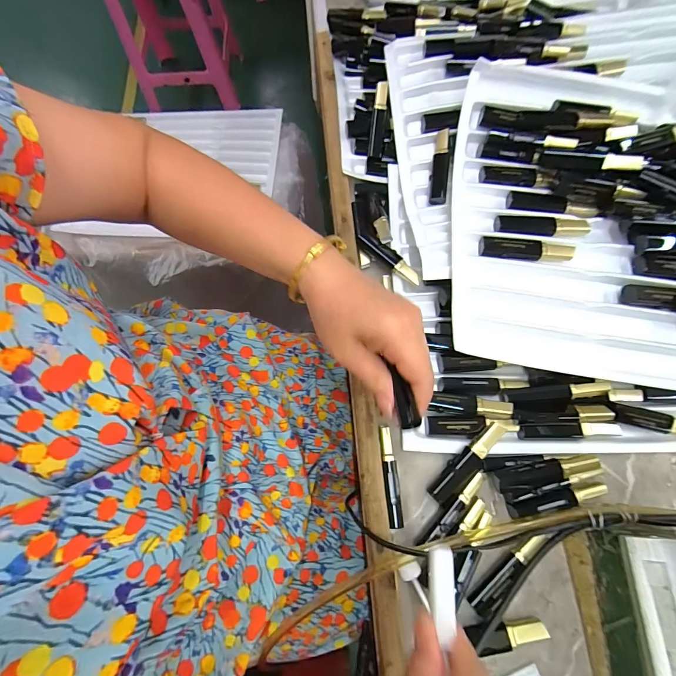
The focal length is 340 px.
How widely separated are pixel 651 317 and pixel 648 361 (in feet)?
0.140

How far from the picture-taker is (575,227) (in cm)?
32.9

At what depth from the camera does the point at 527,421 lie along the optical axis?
0.307m

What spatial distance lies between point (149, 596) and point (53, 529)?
0.225ft

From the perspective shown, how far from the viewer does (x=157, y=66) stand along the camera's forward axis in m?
1.520

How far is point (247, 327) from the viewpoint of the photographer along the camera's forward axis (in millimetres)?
384

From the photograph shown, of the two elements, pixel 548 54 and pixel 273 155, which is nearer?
pixel 548 54

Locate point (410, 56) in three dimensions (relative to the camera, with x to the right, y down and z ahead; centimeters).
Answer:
(8.6, -33.7, 40.9)

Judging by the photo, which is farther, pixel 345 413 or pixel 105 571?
pixel 345 413

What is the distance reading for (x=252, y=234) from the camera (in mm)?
253

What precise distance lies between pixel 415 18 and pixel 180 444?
23.58 inches

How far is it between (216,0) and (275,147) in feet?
4.057

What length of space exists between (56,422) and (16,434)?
1.4 cm

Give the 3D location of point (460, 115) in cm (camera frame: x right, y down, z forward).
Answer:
(12.9, -23.5, 36.1)

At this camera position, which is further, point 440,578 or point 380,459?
point 380,459

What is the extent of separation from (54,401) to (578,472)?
1.221ft

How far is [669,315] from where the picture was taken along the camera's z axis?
312mm

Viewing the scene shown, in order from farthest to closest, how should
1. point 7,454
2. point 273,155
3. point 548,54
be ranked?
point 273,155
point 548,54
point 7,454

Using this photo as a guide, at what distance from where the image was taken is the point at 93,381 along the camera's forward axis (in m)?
0.179

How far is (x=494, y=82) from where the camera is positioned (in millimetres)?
350

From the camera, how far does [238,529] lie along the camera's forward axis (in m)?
0.296

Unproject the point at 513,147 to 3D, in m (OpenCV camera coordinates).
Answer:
(0.180, -0.195, 0.350)

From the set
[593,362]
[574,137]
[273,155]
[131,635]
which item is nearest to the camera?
[131,635]
